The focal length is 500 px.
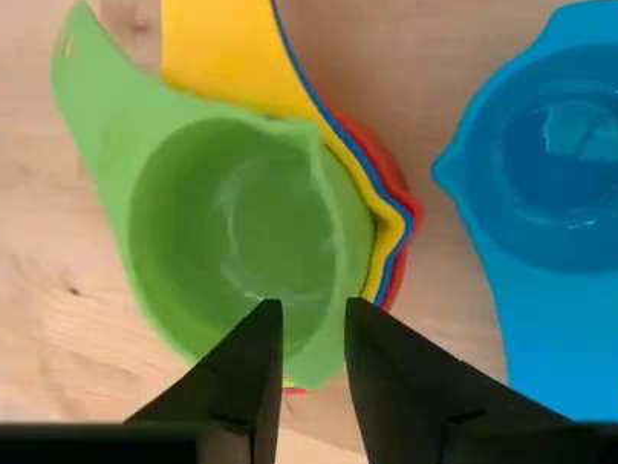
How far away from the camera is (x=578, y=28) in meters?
0.13

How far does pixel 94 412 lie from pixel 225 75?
0.21 m

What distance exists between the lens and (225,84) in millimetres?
135

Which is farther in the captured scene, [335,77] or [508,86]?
[335,77]

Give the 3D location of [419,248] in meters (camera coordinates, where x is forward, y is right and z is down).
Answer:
(0.181, 0.039, 0.006)

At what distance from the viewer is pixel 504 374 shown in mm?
180

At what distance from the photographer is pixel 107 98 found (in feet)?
0.47

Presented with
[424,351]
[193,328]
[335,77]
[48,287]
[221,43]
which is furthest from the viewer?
[48,287]

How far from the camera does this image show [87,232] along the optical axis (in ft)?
0.76

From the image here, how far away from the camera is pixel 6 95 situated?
0.23 metres

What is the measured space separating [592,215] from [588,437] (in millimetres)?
130

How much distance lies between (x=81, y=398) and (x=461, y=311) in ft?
0.66

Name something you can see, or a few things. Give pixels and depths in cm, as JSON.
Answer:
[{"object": "green cup", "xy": [231, 244], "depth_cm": 16.7}, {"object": "yellow cup", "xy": [224, 37], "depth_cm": 13.1}, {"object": "light blue cup", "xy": [583, 160], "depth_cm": 15.4}]

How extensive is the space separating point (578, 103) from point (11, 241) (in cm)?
25.9

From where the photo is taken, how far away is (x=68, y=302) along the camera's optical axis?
0.803ft

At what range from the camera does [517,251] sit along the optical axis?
0.14 m

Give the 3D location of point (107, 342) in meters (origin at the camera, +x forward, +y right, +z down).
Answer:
(0.241, -0.102, 0.055)

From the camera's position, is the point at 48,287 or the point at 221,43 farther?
the point at 48,287
